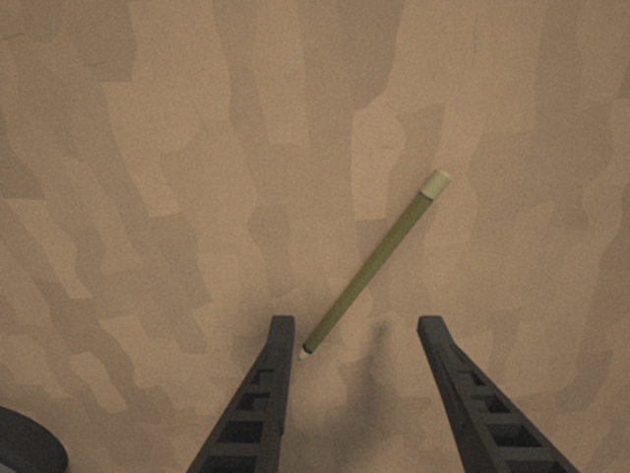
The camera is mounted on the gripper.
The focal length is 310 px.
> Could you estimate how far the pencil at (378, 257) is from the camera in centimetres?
12.7 cm.
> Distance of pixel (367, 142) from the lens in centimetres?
Close to 11.3 cm.
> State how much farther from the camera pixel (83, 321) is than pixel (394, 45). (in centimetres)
Around 5.6 cm, I think.
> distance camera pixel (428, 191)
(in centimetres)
11.4 cm.
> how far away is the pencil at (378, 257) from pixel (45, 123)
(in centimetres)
Roughly 13.6 cm.
